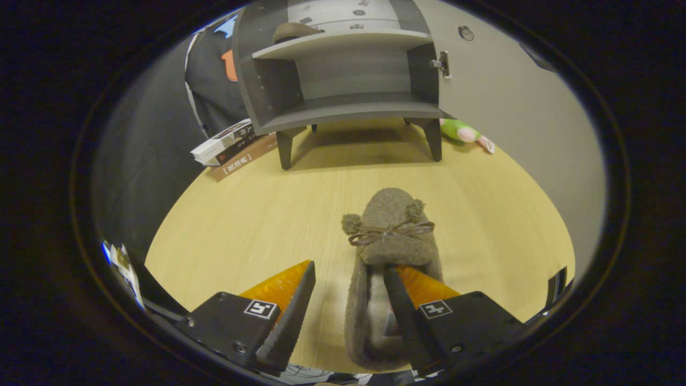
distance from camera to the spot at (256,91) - 24 centimetres.
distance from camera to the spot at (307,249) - 21 centimetres.
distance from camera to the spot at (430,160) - 34 centimetres.
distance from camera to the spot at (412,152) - 37 centimetres.
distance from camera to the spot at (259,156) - 47 centimetres.
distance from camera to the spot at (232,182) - 39 centimetres.
